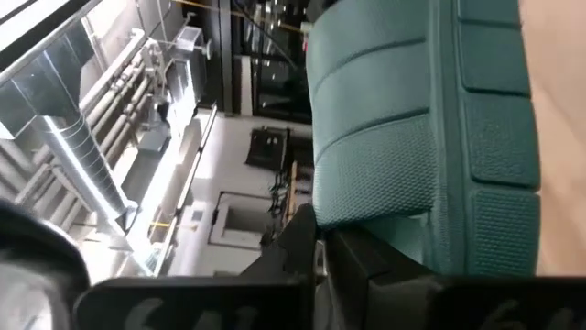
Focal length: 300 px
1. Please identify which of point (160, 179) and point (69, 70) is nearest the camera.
Point (69, 70).
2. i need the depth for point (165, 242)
Approximately 3.97 meters.
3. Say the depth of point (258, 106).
Approximately 5.35 meters.
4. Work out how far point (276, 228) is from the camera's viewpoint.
Approximately 4.13 meters.
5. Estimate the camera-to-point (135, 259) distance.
Approximately 3.57 meters.
